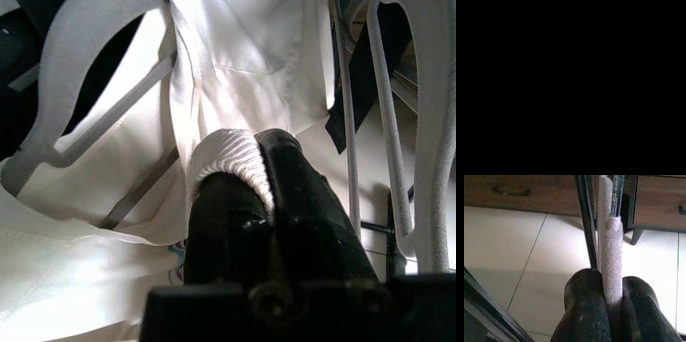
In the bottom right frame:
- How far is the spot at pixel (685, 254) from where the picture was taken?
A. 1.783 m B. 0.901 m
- B.
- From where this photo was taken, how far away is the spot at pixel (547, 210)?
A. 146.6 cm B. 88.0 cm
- B.
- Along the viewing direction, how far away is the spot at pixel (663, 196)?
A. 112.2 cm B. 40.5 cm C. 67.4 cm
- C.
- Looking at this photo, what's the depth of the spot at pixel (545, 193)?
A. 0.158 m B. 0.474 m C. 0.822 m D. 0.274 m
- C.
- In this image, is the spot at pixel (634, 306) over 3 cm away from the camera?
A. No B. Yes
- B.
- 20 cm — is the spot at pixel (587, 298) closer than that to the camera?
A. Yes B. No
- A.
